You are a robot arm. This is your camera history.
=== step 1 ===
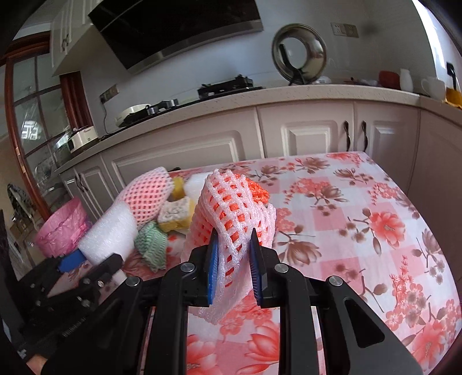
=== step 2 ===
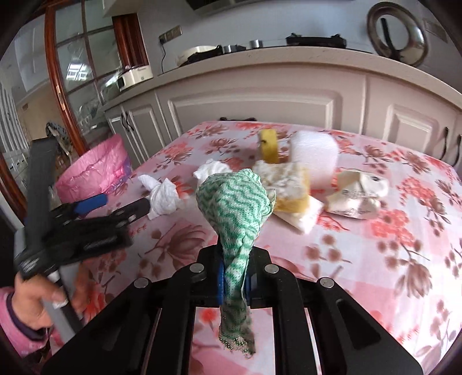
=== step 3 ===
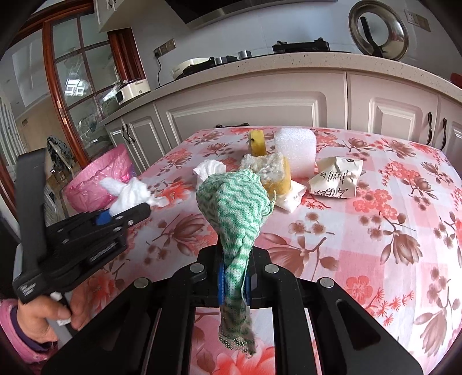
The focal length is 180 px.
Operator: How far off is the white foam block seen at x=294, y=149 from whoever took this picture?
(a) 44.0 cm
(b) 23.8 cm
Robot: b
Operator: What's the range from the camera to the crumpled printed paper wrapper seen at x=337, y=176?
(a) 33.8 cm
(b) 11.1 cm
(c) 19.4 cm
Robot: c
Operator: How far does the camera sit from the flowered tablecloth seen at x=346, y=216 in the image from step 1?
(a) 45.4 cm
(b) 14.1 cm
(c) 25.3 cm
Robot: c
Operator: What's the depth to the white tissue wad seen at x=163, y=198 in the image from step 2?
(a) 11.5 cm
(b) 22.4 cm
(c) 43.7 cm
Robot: b
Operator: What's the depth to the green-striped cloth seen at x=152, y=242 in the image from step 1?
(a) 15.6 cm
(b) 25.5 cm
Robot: b
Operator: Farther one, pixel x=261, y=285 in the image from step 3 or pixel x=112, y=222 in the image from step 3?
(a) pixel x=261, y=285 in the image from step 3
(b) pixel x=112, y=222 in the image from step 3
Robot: b
